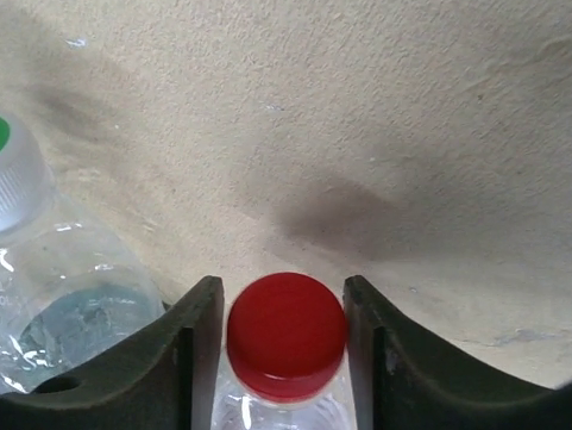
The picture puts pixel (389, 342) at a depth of 4 in.
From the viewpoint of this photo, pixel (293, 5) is 4 in away.
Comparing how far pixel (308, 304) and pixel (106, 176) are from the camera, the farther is pixel (106, 176).
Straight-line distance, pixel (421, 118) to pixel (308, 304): 2 in.
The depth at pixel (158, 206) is 7 in.
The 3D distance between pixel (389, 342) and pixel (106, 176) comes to 5 in.
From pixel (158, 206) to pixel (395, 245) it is 3 in.
